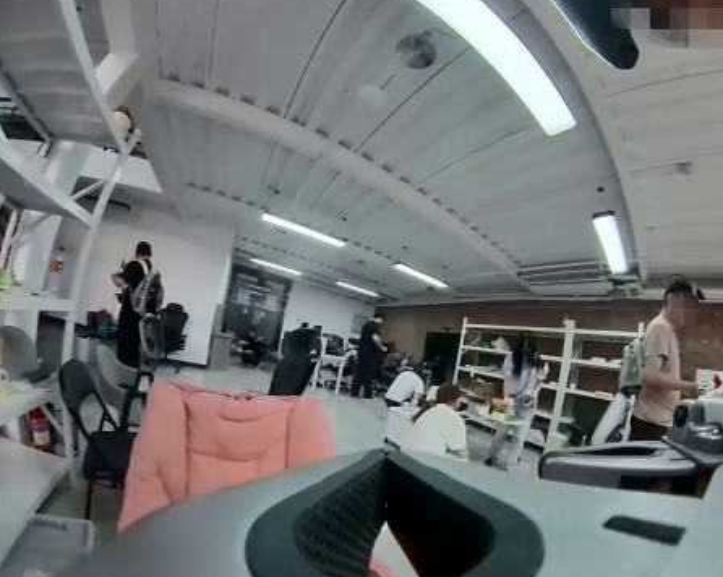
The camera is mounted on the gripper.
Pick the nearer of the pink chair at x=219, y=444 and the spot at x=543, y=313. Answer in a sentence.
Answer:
Measured from the camera, the closer of the pink chair at x=219, y=444 and the spot at x=543, y=313 is the pink chair at x=219, y=444.
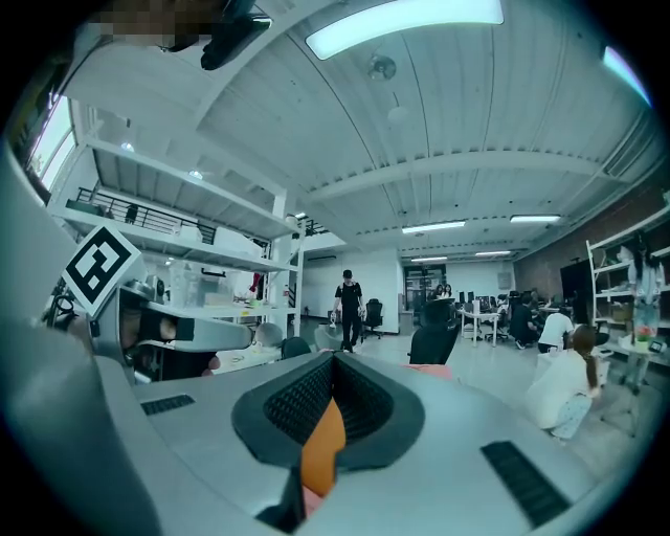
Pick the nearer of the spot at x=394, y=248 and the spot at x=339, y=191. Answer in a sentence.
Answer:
Measured from the camera, the closer of the spot at x=394, y=248 and the spot at x=339, y=191 is the spot at x=339, y=191.
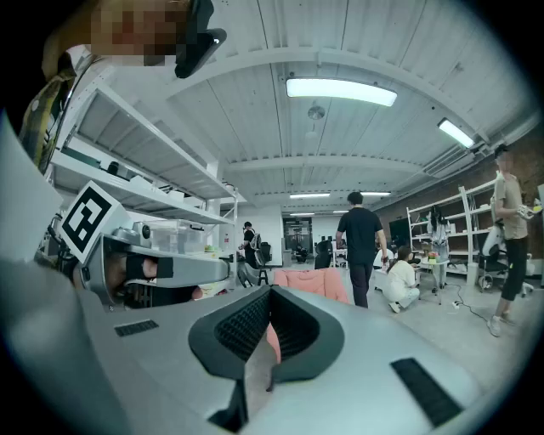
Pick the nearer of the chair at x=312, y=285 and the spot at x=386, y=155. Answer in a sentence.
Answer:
Measured from the camera, the closer of the chair at x=312, y=285 and the spot at x=386, y=155 is the chair at x=312, y=285.
